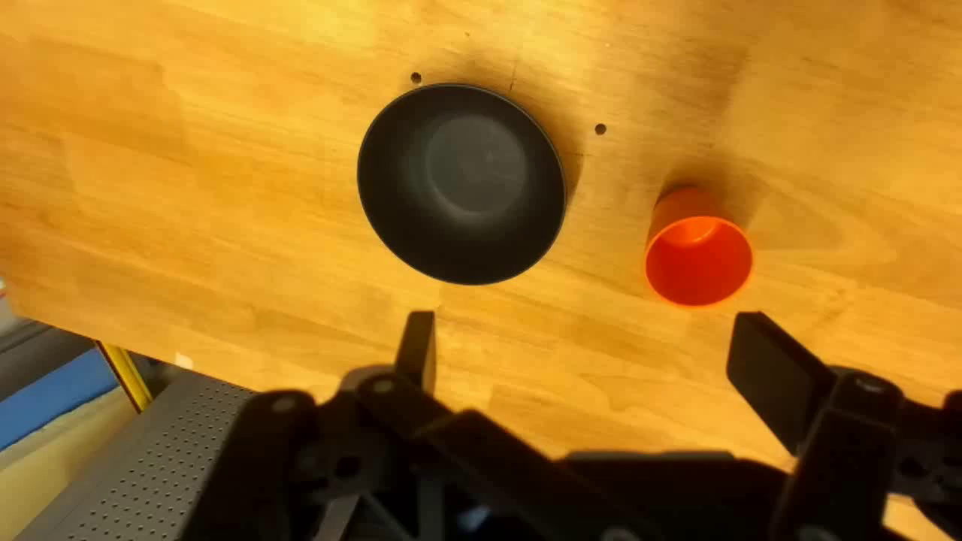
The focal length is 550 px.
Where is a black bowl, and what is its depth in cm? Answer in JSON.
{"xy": [459, 164], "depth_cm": 49.9}
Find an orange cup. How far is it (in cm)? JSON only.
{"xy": [700, 258], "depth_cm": 45.7}
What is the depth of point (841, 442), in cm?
9.0
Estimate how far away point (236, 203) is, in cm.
58.8
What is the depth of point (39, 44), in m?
0.545
